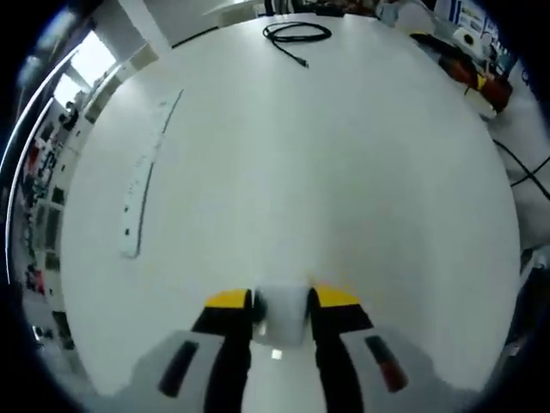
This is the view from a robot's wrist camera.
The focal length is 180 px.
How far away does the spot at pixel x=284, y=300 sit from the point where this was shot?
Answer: 93 mm from the camera.
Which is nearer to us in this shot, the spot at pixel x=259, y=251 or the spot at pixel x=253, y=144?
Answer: the spot at pixel x=259, y=251
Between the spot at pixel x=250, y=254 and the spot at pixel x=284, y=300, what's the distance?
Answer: I get 65 mm.
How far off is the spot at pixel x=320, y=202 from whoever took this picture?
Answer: It's 153 mm away.
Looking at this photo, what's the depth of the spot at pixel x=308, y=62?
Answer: The spot at pixel x=308, y=62 sits about 220 mm away.
